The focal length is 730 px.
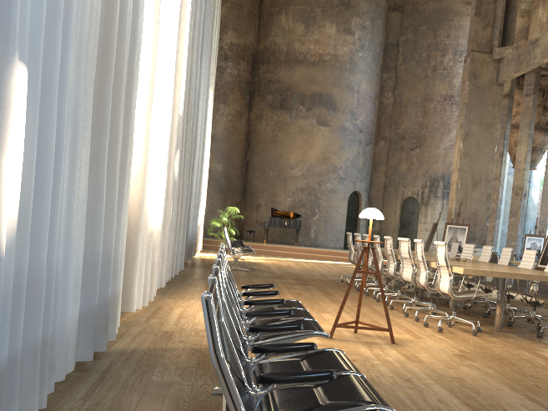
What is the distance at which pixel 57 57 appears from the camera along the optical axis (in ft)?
10.8

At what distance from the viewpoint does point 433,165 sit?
27.9 meters

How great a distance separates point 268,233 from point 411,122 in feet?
23.7

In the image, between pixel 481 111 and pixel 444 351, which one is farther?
pixel 481 111

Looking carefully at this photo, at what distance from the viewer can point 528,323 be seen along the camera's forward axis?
386 inches

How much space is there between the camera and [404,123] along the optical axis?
1131 inches

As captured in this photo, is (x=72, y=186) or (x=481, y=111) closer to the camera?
(x=72, y=186)

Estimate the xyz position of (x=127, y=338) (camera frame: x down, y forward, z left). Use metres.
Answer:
(1.08, 6.01, 1.19)

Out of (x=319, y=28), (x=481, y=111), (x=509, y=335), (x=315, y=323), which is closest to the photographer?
(x=315, y=323)

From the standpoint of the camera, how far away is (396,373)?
5406 mm

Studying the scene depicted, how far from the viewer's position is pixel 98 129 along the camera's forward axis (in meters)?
4.56

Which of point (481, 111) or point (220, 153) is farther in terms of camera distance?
point (220, 153)

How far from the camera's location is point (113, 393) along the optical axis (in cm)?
412

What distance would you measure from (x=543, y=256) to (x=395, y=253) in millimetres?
4455

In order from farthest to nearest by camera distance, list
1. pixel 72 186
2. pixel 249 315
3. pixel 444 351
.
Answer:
pixel 444 351 → pixel 249 315 → pixel 72 186

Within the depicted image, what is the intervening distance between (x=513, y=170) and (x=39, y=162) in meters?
28.7

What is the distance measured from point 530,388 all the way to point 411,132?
2389 centimetres

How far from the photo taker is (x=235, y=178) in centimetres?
2832

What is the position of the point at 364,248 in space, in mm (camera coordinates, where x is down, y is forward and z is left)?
(412, 7062, -881)

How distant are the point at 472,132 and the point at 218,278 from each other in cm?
1940

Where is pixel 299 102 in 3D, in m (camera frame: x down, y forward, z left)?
(-3.72, 27.48, -0.98)

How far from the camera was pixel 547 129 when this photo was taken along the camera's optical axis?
23.0 metres

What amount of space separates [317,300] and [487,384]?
5.38m
